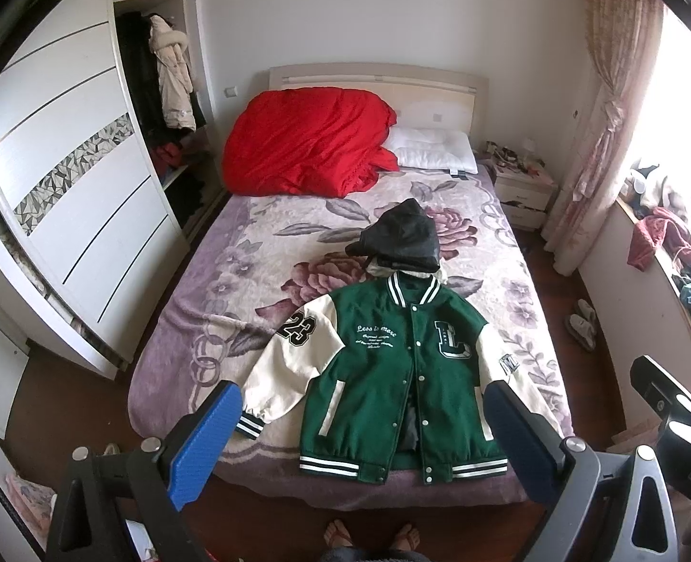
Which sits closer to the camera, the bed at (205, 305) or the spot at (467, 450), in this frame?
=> spot at (467, 450)
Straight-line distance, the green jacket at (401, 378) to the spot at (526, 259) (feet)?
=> 4.9
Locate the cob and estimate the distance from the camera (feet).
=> not in frame
